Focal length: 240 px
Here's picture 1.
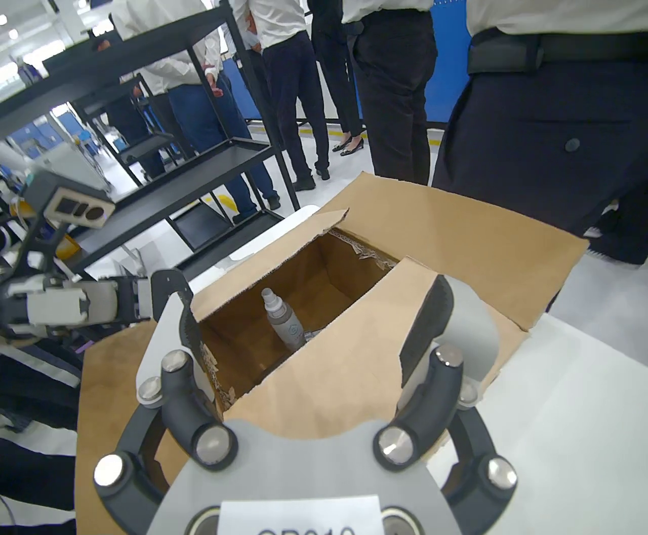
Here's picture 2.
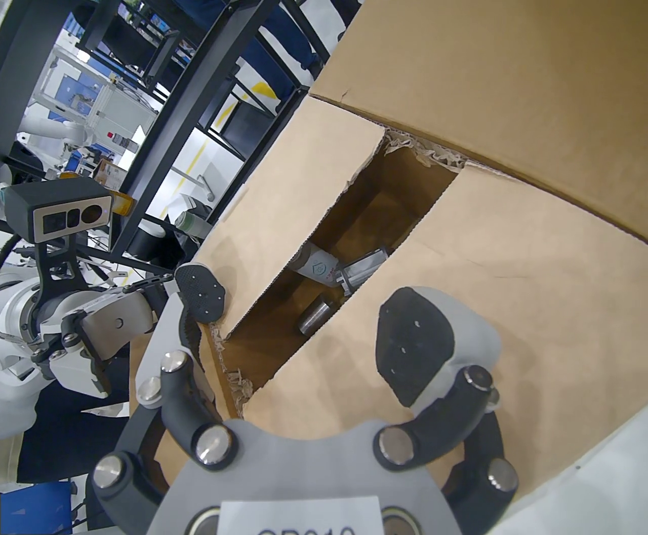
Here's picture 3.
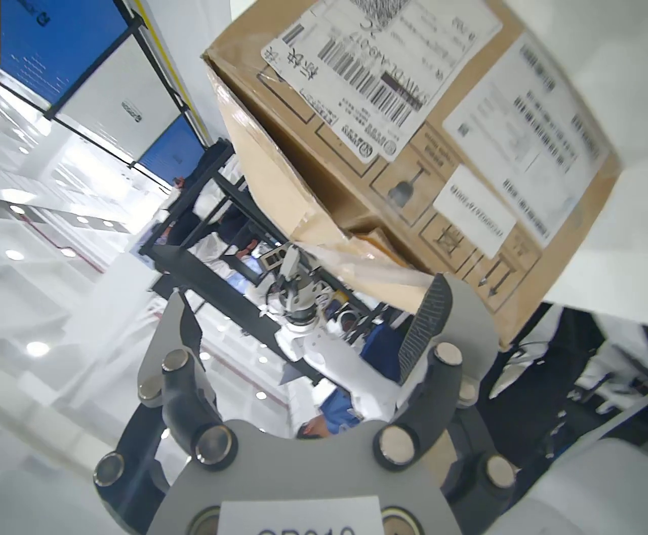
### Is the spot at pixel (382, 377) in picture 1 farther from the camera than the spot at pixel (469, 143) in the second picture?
Yes.

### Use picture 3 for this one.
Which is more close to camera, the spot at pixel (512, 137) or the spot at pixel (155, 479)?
The spot at pixel (155, 479).

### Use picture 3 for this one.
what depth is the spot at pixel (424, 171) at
13.1 centimeters.

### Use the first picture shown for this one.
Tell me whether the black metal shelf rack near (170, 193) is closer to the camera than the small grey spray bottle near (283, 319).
No.

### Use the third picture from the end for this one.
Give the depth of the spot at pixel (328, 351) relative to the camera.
20.1 centimeters.

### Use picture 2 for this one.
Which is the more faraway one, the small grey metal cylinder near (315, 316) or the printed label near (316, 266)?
The small grey metal cylinder.

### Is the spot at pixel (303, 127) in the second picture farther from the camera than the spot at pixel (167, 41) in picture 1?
No.

